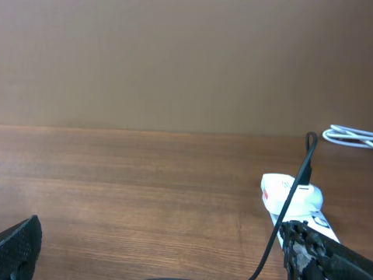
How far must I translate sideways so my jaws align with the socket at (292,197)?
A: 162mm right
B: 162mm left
A
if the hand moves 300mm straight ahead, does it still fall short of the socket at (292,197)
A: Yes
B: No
B
